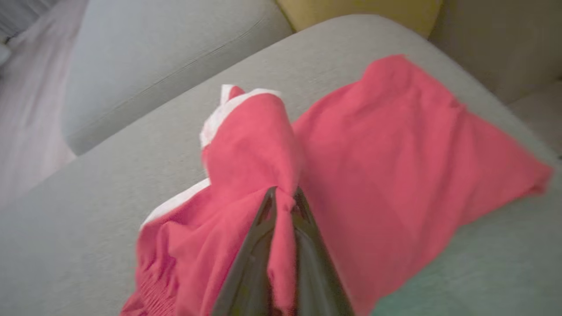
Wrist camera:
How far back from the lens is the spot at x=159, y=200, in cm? 23.4 cm.
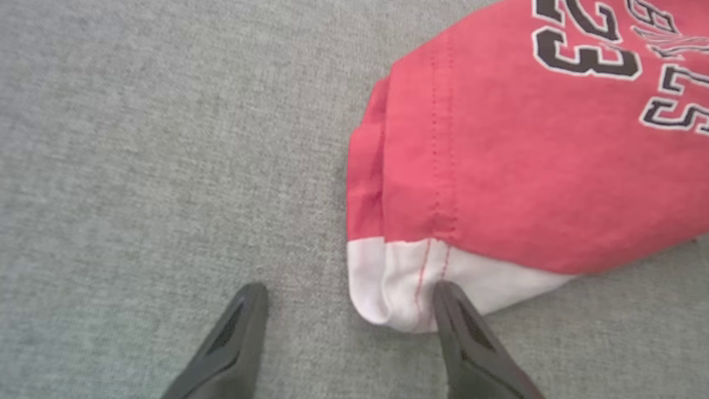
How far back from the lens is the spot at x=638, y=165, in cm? 11.7 cm.
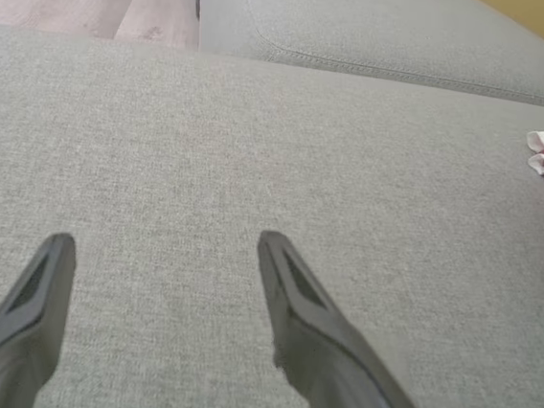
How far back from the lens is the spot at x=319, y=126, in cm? 30.4 cm.
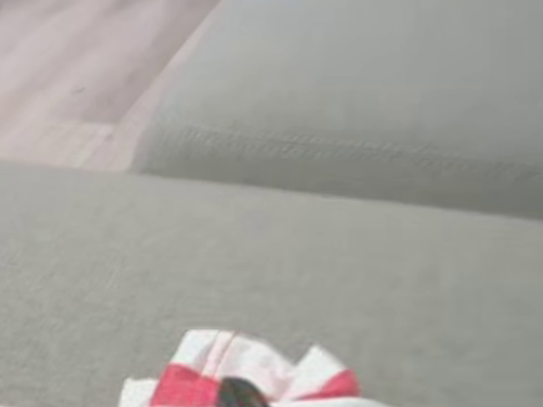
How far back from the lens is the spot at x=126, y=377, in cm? 22.5 cm.
